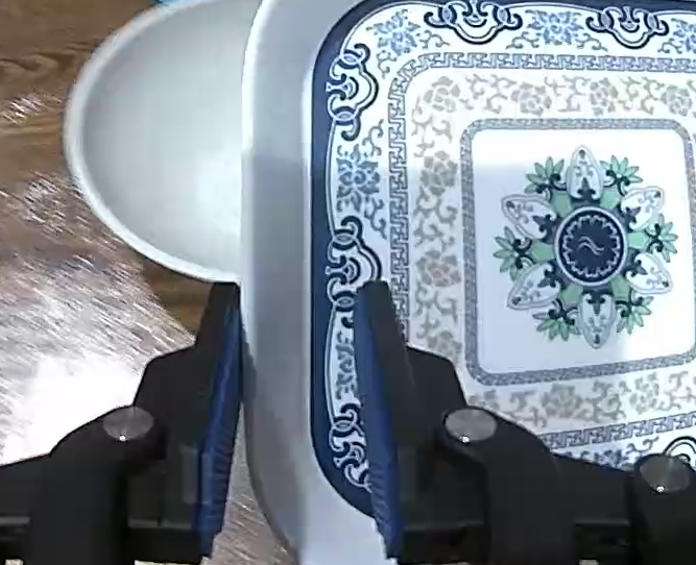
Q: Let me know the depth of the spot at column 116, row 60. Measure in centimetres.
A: 23.1 centimetres
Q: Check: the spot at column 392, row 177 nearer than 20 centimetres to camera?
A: yes
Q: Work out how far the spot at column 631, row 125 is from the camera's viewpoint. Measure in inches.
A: 5.6 inches
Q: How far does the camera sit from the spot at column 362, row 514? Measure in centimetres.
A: 12.9 centimetres
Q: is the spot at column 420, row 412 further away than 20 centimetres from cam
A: no
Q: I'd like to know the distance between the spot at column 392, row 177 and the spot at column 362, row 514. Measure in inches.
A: 2.9 inches
